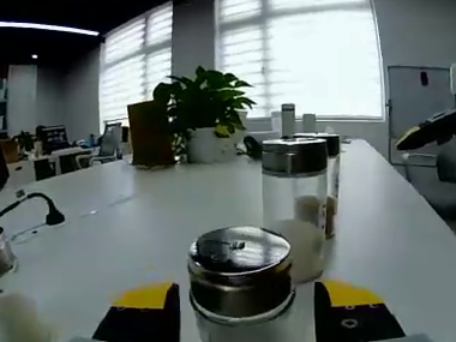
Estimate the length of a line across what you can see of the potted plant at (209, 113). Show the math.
Physical span ≈ 32.0 cm
Edges: (170, 127), (251, 100)
Span in pixels = sqrt((251 - 170)^2 + (127 - 100)^2) = 85 px
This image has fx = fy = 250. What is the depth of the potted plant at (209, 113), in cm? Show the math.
Distance = focal length * physical span / span in pixels = 250 * 32.0 / 85 = 94.1 cm
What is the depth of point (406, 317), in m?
0.14
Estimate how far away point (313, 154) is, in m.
0.18
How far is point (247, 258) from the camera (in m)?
0.09
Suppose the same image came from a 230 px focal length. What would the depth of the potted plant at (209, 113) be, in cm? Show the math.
Distance = focal length * physical span / span in pixels = 230 * 32.0 / 85 = 86.6 cm
